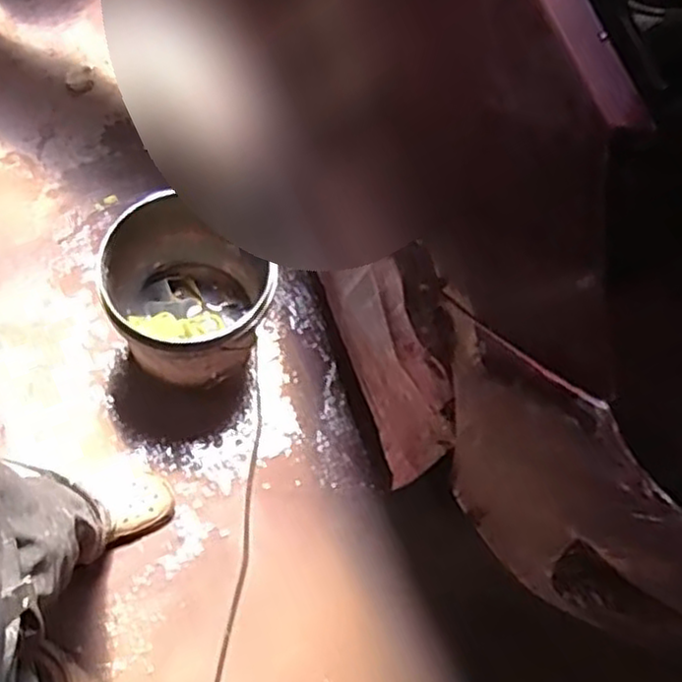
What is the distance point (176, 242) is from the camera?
134.4 cm

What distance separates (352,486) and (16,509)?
0.819 meters

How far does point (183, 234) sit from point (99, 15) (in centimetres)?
82.9

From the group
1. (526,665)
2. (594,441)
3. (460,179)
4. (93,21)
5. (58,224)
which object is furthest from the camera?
(93,21)

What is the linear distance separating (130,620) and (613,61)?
43.27 inches

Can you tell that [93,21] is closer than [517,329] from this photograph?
No

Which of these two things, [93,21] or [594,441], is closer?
[594,441]

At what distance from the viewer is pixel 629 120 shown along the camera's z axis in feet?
2.325

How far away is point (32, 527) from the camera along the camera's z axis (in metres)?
0.668

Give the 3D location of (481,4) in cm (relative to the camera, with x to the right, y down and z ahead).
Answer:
(14.2, -36.2, 80.3)

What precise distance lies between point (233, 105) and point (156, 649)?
1.150 metres

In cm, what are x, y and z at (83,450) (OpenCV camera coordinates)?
(-49.7, 20.8, 133.9)

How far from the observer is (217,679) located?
125.7cm

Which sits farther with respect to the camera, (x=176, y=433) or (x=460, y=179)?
(x=176, y=433)

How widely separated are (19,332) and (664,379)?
112.6 centimetres

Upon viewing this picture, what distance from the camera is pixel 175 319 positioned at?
1.373m

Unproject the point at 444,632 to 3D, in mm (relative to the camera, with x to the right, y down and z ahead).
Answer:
(154, 484, 1341)

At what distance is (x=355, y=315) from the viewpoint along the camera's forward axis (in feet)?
4.155

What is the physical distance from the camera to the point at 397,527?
137.7cm

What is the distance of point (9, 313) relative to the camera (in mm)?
1407

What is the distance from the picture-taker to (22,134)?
1.565 metres

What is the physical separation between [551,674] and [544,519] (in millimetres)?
494

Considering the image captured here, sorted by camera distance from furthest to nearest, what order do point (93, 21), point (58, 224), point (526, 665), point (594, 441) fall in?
point (93, 21)
point (58, 224)
point (526, 665)
point (594, 441)
